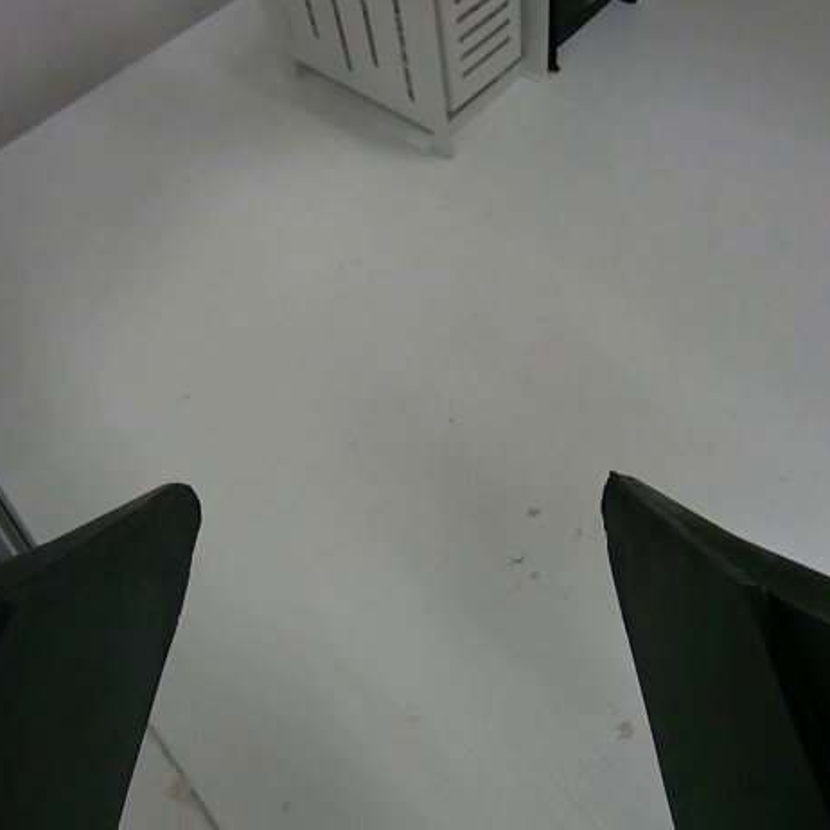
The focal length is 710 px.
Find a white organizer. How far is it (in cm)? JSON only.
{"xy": [423, 40], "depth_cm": 42.9}
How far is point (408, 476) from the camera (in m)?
0.383
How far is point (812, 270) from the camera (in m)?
0.411
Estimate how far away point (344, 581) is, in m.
0.360
